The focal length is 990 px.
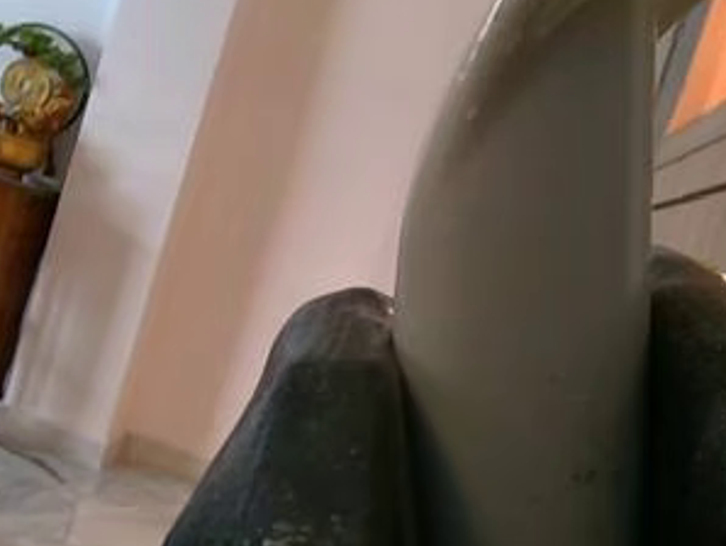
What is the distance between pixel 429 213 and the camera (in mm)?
74

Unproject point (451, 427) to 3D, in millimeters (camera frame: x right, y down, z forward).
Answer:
(7, 12, 74)

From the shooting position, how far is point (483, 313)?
7.2 centimetres

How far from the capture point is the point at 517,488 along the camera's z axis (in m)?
0.073

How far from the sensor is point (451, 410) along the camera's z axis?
0.242 ft

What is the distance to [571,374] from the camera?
7.2 centimetres

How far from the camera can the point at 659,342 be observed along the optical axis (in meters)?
0.075

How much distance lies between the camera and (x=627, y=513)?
0.073 metres

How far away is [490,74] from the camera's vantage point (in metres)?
0.069

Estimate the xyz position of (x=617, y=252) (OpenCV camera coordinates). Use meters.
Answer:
(0.019, -0.002, 0.073)

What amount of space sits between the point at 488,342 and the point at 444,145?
1.5cm

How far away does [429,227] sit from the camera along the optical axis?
74 mm

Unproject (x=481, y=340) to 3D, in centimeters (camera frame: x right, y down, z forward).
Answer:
(0.9, 0.5, 7.2)
